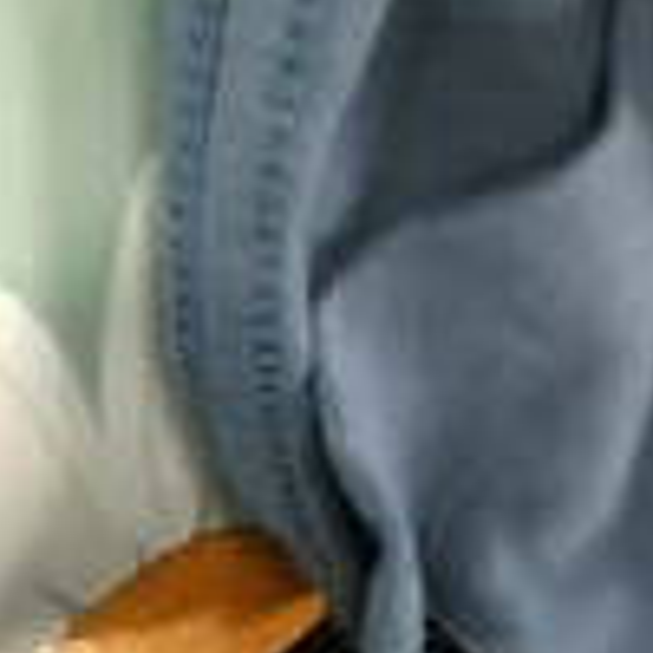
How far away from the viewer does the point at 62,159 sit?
12.6cm

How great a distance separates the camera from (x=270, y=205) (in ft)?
0.431

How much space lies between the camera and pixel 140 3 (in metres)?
0.123

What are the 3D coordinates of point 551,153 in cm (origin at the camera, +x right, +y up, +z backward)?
(2.0, 1.6, -14.3)

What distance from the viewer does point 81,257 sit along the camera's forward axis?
0.131 m

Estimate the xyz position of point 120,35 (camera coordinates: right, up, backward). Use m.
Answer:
(-0.016, 0.022, -0.123)

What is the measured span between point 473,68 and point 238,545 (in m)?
0.053

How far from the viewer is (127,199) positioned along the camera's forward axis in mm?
131

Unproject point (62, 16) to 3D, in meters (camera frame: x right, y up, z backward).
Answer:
(-0.020, 0.023, -0.119)

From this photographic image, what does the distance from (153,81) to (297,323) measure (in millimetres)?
24

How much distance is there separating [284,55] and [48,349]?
1.25 inches

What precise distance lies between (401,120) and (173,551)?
4.9cm

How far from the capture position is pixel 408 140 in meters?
0.141

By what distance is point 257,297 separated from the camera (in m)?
0.135

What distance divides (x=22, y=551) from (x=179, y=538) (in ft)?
0.058

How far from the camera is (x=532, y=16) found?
13.7cm

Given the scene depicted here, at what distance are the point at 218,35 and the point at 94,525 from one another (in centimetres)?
4.9

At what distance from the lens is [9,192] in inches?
4.89
